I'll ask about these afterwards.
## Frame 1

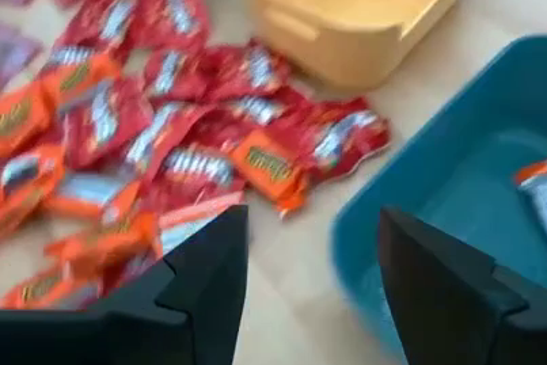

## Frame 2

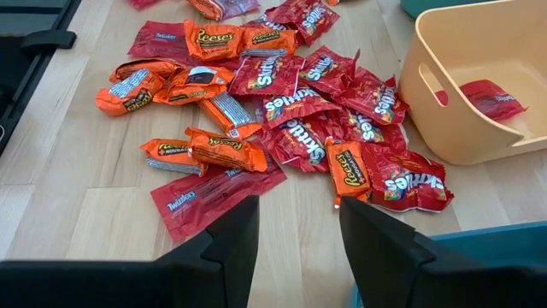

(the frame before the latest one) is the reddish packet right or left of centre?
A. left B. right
A

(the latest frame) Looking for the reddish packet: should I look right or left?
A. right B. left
A

